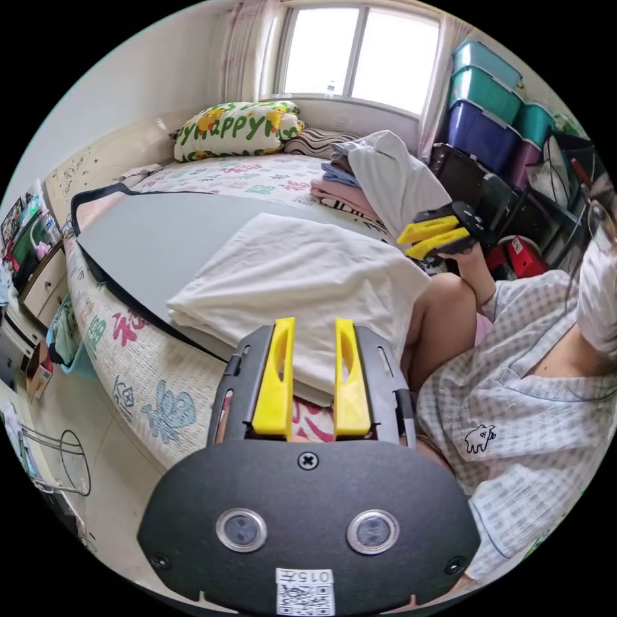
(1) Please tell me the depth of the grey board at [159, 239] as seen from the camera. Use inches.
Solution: 16.2 inches
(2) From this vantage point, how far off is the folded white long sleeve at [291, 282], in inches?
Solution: 10.7 inches
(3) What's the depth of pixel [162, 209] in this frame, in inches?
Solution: 21.3 inches
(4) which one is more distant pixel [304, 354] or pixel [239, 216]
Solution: Pixel [239, 216]
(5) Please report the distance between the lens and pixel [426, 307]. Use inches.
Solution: 17.7 inches
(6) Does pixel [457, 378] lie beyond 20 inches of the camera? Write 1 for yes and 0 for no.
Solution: 0
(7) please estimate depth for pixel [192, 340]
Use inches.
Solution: 10.1 inches
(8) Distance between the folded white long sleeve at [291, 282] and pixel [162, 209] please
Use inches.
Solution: 28.2 inches
